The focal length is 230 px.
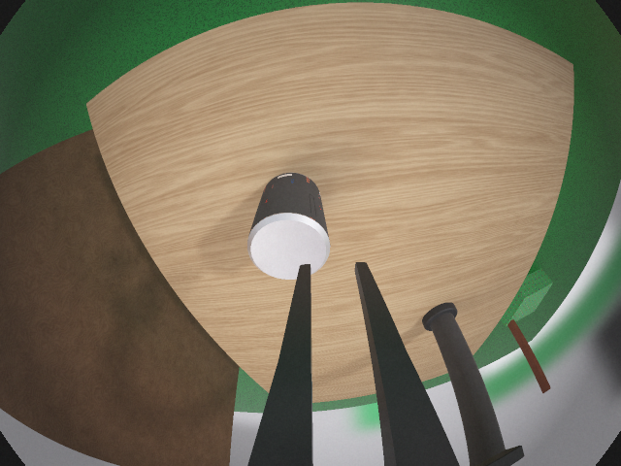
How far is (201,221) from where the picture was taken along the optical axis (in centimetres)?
30.1

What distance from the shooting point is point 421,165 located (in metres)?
0.269

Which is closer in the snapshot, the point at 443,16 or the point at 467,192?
the point at 443,16

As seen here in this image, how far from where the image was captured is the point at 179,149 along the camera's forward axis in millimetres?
242

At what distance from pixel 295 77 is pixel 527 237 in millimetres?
557

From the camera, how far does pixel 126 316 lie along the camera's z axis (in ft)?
1.451

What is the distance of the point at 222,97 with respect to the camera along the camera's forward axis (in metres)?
0.213

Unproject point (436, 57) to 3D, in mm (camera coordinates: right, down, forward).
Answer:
(151, -210, 188)

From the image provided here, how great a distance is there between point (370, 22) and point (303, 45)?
81mm

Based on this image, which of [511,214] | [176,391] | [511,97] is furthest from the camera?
[176,391]

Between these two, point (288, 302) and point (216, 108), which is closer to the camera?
point (216, 108)

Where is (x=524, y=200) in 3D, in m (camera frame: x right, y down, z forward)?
(0.411, -0.063, 0.301)

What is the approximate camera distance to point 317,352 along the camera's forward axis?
52.0 cm

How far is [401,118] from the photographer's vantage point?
23.5 centimetres

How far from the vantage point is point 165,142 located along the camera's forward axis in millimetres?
233

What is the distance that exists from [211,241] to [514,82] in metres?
0.527

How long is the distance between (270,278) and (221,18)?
0.992 metres
